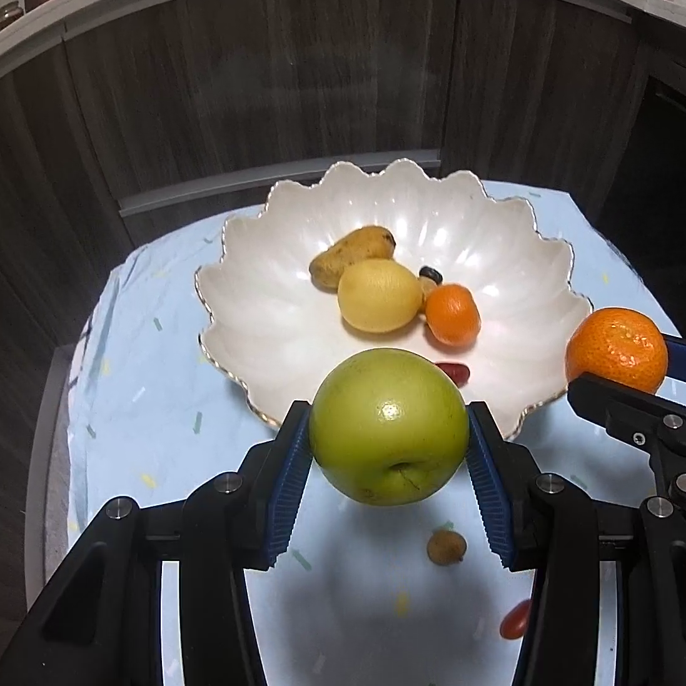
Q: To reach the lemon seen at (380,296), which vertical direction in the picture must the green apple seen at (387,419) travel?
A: Up
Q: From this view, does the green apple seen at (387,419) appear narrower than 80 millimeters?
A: Yes
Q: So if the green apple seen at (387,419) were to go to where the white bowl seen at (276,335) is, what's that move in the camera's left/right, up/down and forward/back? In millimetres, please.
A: Left: 86 millimeters; up: 10 millimeters; forward: 194 millimeters
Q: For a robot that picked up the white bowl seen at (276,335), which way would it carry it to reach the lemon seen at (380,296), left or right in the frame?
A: Right
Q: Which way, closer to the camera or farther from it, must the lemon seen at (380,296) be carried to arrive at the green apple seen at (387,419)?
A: Closer
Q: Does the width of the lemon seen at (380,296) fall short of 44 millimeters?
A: No
